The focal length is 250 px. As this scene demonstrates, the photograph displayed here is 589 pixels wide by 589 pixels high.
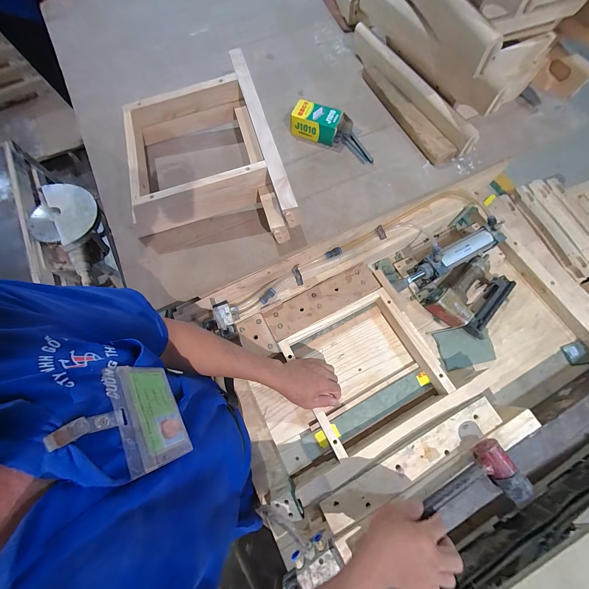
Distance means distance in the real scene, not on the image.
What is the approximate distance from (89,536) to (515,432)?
0.675 meters

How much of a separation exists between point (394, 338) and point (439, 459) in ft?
0.843

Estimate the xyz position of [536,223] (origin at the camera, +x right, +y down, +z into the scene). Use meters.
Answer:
(1.094, -0.321, 1.147)

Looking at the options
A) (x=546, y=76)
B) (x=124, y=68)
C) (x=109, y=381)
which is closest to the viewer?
(x=109, y=381)

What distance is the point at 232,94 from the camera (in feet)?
1.933

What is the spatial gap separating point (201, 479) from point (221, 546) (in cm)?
8.2

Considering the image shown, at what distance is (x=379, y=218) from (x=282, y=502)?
64.9cm

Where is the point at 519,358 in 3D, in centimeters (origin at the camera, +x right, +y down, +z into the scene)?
(55.7, 15.8, 62.7)

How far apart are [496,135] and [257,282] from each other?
742 millimetres

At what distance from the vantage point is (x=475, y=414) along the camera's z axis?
0.521 meters

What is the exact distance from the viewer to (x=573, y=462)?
1.836 ft

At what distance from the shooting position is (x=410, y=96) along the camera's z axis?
684 millimetres

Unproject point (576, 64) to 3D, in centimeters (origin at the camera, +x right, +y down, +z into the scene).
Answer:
(65.0, -53.1, 58.5)

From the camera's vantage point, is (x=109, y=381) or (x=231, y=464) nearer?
(x=109, y=381)

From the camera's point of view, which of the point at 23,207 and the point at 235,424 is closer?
the point at 235,424

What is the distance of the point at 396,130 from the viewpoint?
2.160ft

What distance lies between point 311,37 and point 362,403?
1.072m

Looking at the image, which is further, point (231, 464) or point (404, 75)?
point (404, 75)

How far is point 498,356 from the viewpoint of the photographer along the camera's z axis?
0.630 m

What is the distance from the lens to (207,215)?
0.554 m

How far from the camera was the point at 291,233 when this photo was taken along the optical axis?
0.568m

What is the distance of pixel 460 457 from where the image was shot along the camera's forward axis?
49.5 centimetres

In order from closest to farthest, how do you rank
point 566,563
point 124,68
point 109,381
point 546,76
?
point 109,381 < point 566,563 < point 546,76 < point 124,68
